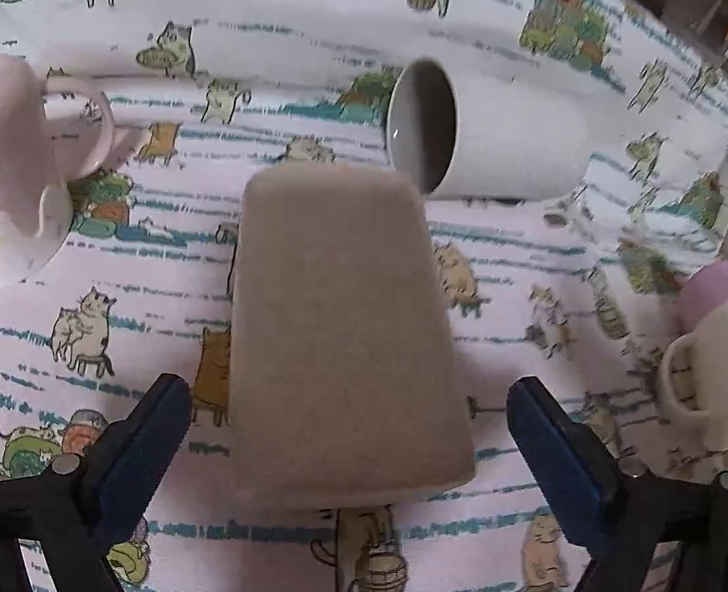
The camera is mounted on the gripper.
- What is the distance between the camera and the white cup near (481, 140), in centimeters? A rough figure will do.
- Roughly 18 centimeters from the viewpoint.
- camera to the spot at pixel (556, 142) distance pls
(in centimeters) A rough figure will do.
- 20 centimeters from the camera.
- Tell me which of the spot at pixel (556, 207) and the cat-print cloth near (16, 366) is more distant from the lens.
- The spot at pixel (556, 207), it's more distant.
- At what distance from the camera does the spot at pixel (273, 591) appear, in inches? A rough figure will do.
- It's roughly 4 inches from the lens.
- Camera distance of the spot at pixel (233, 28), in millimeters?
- The depth is 188 millimeters.
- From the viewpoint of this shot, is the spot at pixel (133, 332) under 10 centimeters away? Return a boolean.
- false
